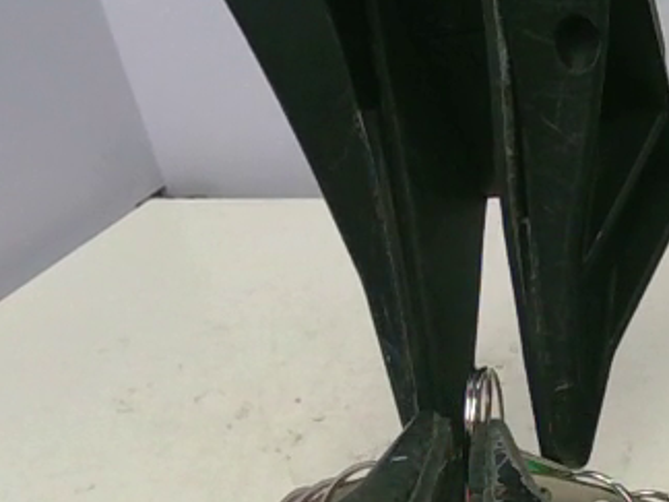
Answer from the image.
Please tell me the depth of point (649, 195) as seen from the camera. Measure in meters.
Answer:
0.195 m.
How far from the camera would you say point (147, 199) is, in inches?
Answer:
42.1 in.
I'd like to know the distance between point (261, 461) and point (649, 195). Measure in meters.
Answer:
0.383 m.
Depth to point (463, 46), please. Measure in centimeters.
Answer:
19.2 cm.
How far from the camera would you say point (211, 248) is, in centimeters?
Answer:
84.6 cm.
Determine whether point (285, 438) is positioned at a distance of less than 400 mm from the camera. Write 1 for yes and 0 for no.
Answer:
0
